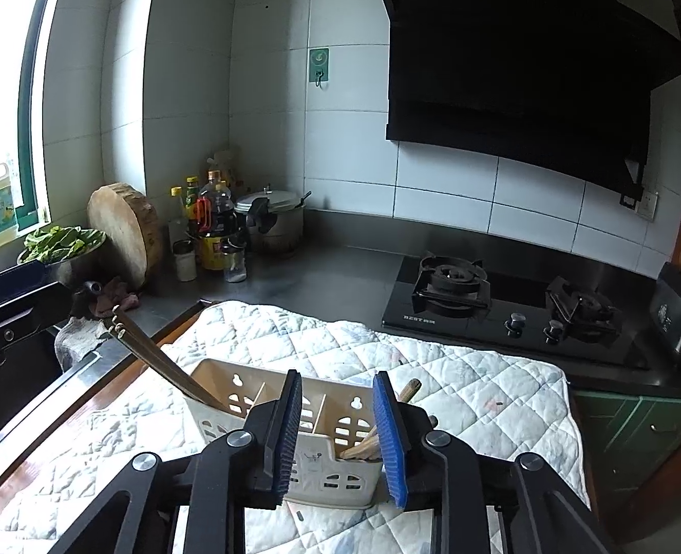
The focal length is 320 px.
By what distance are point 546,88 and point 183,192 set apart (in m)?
1.138

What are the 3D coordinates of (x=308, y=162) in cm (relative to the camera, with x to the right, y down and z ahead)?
(-11.0, -40.1, 105.3)

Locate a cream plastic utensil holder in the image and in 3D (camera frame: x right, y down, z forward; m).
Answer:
[320,470], at (-0.017, 0.172, 0.244)

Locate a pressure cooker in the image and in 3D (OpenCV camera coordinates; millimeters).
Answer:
(273, 224), at (-192, -155, 901)

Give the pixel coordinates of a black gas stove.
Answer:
[515,306]

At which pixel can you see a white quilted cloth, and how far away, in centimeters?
[464, 378], 47.1 centimeters

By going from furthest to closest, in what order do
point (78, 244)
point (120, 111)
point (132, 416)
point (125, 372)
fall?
point (120, 111) > point (78, 244) > point (125, 372) > point (132, 416)

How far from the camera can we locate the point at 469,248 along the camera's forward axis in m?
0.977

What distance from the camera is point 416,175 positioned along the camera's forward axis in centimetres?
96.7

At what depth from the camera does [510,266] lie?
3.112 feet

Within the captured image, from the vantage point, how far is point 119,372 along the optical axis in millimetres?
469

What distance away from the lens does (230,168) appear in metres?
1.091

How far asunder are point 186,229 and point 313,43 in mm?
751

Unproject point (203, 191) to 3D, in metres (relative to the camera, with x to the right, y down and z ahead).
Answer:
(-0.367, -0.237, 0.777)

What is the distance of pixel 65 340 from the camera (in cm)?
50.1

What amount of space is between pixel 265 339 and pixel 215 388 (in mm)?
262

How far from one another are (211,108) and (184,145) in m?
0.195

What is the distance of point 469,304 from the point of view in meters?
0.739

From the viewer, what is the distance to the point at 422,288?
0.783 meters

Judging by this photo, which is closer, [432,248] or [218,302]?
[218,302]

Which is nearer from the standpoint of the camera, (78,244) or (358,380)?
(358,380)
